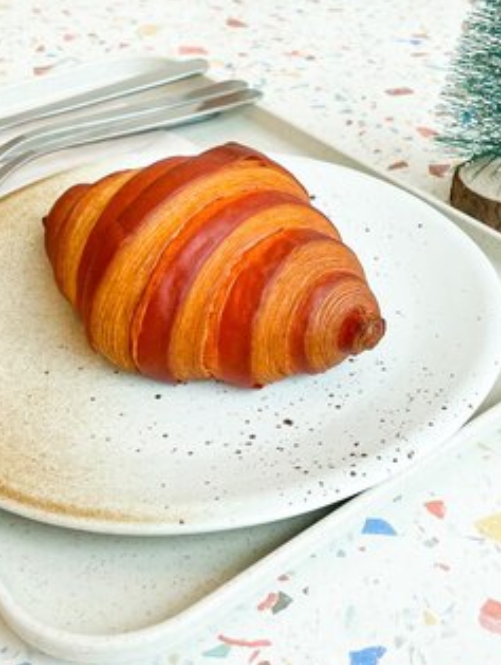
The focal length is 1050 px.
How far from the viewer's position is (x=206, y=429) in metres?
0.38

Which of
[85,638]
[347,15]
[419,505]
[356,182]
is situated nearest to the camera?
[85,638]

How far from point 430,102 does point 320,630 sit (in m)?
0.42

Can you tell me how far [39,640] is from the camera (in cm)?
33

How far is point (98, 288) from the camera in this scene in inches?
15.2

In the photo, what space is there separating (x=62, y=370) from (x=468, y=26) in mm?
261

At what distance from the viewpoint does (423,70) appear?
2.38ft

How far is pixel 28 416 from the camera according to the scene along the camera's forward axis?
0.39 metres

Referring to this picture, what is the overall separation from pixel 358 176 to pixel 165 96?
0.19 m

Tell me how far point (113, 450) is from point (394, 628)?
0.11 meters

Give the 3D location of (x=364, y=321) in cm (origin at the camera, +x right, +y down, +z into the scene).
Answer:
(4, 0, 38)

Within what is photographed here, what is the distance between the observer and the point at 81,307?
41 cm

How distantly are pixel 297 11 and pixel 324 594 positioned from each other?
58 cm

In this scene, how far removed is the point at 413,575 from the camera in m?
0.36

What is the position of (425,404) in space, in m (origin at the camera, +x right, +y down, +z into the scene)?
(0.06, 0.03, 0.38)

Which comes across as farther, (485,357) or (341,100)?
(341,100)

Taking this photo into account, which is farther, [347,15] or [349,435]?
[347,15]

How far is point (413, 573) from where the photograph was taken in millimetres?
363

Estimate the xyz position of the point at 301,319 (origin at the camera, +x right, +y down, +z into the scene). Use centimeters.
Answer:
(2, 0, 37)

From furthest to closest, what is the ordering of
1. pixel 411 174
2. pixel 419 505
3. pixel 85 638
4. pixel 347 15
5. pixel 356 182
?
pixel 347 15, pixel 411 174, pixel 356 182, pixel 419 505, pixel 85 638

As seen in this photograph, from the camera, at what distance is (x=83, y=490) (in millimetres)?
358

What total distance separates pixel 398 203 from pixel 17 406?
20 centimetres

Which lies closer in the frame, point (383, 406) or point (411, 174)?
point (383, 406)
